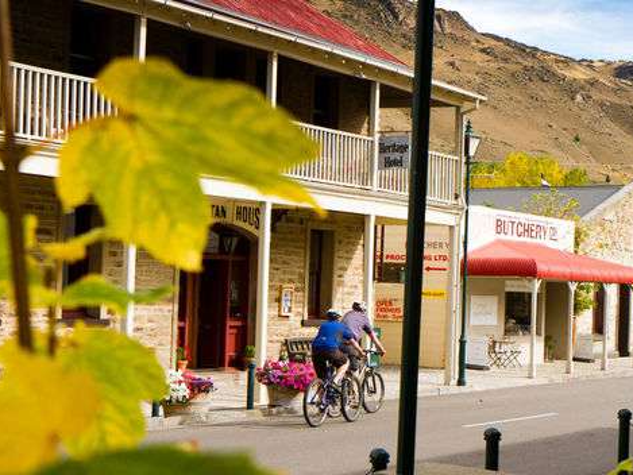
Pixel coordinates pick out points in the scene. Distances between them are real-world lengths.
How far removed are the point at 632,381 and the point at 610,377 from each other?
95 centimetres

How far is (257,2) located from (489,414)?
321 inches

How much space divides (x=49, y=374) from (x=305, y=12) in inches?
786

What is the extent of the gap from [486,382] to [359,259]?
327 cm

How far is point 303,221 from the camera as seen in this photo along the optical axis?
1824 cm

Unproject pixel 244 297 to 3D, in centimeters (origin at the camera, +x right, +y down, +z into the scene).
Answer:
(-123, 104, 1788)

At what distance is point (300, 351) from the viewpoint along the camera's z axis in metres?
17.3

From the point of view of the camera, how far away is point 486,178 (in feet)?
153

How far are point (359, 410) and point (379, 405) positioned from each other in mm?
1114

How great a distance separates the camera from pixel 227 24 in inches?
557

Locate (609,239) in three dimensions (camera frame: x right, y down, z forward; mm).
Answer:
(7668, 53, 26805)

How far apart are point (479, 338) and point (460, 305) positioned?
80cm

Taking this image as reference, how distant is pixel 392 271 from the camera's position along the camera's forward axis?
21.6 m

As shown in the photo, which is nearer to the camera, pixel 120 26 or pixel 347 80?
pixel 120 26

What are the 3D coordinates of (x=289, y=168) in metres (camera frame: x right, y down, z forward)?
(-0.01, -0.03, 0.45)

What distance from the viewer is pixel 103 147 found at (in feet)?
1.53

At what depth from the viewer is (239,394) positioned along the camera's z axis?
14474mm

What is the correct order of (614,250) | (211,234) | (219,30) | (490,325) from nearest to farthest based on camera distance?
1. (219,30)
2. (211,234)
3. (490,325)
4. (614,250)

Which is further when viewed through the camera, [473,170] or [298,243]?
[473,170]

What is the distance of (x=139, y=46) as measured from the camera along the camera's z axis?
1308 centimetres

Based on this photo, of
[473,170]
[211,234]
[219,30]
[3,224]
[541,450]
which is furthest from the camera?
[473,170]

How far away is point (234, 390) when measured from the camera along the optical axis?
48.9 feet

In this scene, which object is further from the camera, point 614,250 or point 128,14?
point 614,250
